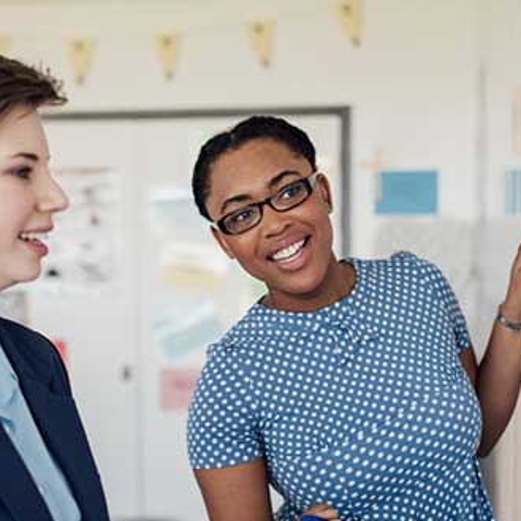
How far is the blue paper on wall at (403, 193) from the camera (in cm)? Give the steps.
Edge pixels: (377, 192), (438, 192)
Actual span ≈ 26.1 cm
Apparent span = 438 − 377 = 61 px
Focal length ≈ 1030 px
Distance = focal length × actual span / apparent span = 1030 × 26.1 / 61 = 440.7 cm
